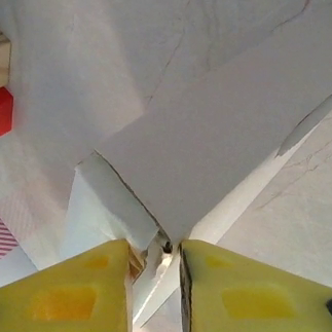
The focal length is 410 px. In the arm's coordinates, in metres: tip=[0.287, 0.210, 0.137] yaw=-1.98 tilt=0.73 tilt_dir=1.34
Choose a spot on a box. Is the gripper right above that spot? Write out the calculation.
Box: at (239, 118)
Going straight down, the gripper lands at: (158, 260)
Offset right in the picture ≈ -0.005 m, after correcting for the viewing angle (in raw pixels, the point is right of the landing spot)
Offset up in the picture ≈ 0.016 m
Picture right, in the arm's axes = (cos(yaw), sin(yaw)) = (cos(-1.98), sin(-1.98)) = (-0.398, -0.917)
Picture up, in the arm's axes = (-sin(yaw), cos(yaw)) = (0.917, -0.398)
Move = offset right · picture right + offset up · picture up = -0.005 · (-0.398, -0.917) + 0.016 · (0.917, -0.398) = (0.017, -0.002) m
Target = tip + move = (0.287, 0.210) + (0.017, -0.002) = (0.304, 0.208) m
Length of the move = √(0.017² + (-0.002)²) = 0.017 m
Lined up (within 0.02 m)? 0.017 < 0.02, so yes
